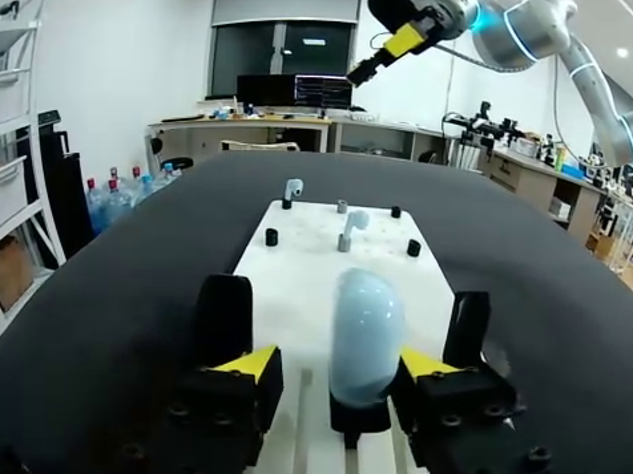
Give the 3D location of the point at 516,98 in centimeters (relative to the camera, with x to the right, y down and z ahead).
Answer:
(208.2, -149.5, 213.3)

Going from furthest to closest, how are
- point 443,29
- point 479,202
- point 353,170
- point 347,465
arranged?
point 353,170
point 479,202
point 443,29
point 347,465

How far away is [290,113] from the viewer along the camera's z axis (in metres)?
2.263

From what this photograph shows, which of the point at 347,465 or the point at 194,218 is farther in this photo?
the point at 194,218

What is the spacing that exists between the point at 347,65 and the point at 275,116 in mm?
1000

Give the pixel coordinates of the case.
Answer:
(366, 341)

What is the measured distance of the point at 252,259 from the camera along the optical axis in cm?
21.2

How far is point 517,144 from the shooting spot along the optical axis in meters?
1.944

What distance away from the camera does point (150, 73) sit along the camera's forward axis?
1875 mm

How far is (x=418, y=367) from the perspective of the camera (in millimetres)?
83

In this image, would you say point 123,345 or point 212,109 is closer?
point 123,345

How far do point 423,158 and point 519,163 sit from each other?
715 millimetres

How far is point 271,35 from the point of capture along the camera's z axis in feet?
7.653

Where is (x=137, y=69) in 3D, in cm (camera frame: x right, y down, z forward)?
(-153.6, -141.2, 169.1)

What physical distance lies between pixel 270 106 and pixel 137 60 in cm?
134.3

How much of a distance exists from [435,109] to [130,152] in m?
2.814

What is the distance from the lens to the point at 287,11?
2.142 meters

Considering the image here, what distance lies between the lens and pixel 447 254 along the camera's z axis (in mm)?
250
